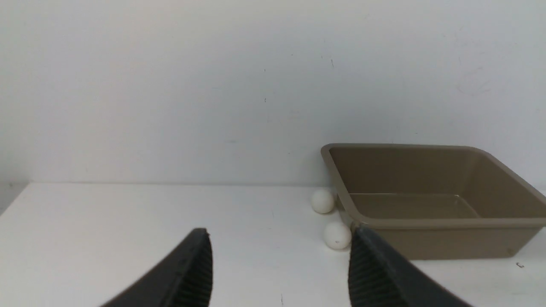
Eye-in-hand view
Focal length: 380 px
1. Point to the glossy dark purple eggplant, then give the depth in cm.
I'd need a view that shows the glossy dark purple eggplant, and this one doesn't.
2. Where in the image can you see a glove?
I don't see the glove anywhere in the frame.
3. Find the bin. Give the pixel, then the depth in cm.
(426, 222), 49.1 centimeters
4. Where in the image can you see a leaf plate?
This photo doesn't show any leaf plate.
